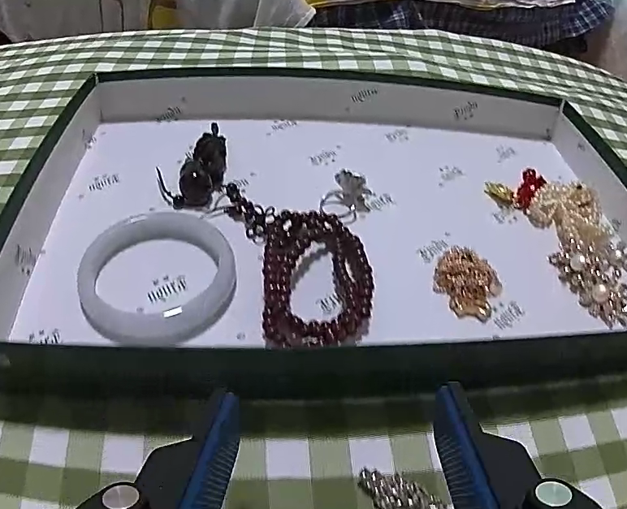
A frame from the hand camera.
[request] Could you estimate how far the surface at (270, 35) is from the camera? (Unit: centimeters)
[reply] 47.2 centimeters or so.
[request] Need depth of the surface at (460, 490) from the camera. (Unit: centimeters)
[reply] Maybe 9.1 centimeters.
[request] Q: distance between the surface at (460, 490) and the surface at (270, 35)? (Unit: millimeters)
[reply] It's about 474 millimeters.
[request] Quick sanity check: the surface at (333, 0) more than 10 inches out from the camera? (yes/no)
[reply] Yes.
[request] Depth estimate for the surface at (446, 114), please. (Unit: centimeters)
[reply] Around 32.7 centimeters.
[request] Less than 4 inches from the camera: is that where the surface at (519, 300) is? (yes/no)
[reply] No.
